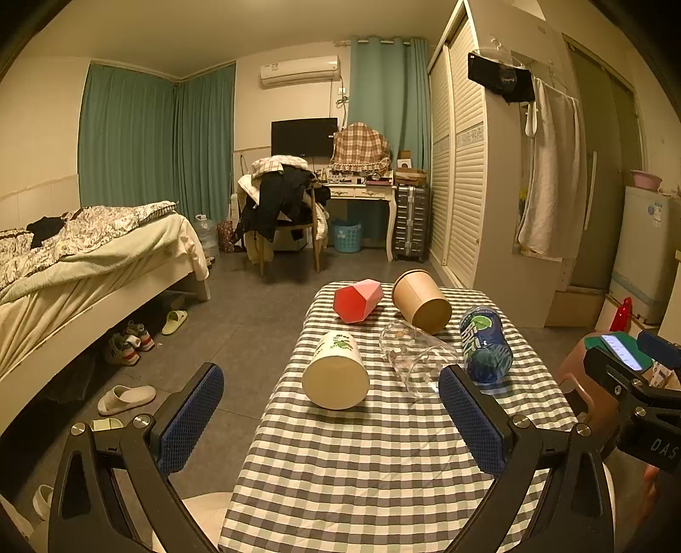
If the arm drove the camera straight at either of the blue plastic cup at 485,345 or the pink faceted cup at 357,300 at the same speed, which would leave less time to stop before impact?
The blue plastic cup
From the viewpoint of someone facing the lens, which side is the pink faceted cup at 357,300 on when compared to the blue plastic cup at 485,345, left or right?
Right
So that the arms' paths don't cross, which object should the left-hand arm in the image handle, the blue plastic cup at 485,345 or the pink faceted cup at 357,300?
The pink faceted cup
